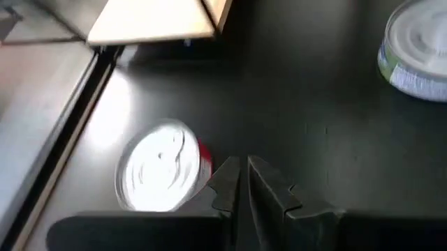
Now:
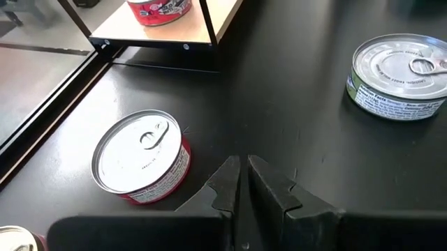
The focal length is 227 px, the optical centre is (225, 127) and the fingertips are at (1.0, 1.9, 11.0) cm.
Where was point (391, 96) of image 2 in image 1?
[437, 76]
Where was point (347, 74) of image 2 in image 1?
[378, 48]
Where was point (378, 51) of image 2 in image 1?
[419, 15]
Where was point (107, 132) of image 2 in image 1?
[128, 147]
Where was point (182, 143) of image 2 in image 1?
[201, 155]
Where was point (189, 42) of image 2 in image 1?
[190, 36]
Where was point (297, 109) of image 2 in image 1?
[320, 99]
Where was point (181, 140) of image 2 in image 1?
[199, 151]
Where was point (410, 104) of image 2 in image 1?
out of view
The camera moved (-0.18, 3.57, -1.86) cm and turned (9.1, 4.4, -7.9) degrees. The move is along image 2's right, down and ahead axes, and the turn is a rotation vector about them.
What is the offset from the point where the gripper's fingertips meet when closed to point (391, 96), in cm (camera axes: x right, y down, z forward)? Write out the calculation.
Match in image 1: (437, 76)
Lens distortion: small
Without the rotation = (437, 76) rotated by (-9.1, -4.4, 7.9) degrees = (406, 141)
Shift in y = 141 - 96 = 45 px
Pixels from centre = 141 - 127 = 14 px
Depth = (focal length * move down - pixels from centre * move ahead) / shift = (227 * 3.57 - 14 * (-1.86)) / 45 = (810.39 - (-26.04)) / 45 = 836.43 / 45 = 18.6 cm
Right of the camera: about 13.9 cm
Down from the camera: about -2.6 cm
From the fingertips = (right, down, depth) - fingertips = (13.9, -2.6, 18.6) - (1.0, 1.9, 11.0) = (12.9, -4.5, 7.6) cm
Would the fingertips close on that exact spot? no
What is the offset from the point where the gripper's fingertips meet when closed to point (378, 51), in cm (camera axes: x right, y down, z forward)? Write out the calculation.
Match in image 1: (419, 15)
Lens distortion: small
Without the rotation = (419, 15) rotated by (-9.1, -4.4, 7.9) degrees = (391, 85)
Shift in y = 85 - 51 = 34 px
Pixels from centre = 85 - 127 = -42 px
Depth = (focal length * move down - pixels from centre * move ahead) / shift = (227 * 3.57 - (-42) * (-1.86)) / 34 = (810.39 - 78.12) / 34 = 732.27 / 34 = 21.5 cm
Right of the camera: about 14.7 cm
Down from the camera: about -7.3 cm
From the fingertips = (right, down, depth) - fingertips = (14.7, -7.3, 21.5) - (1.0, 1.9, 11.0) = (13.7, -9.2, 10.5) cm
Would the fingertips close on that exact spot? no
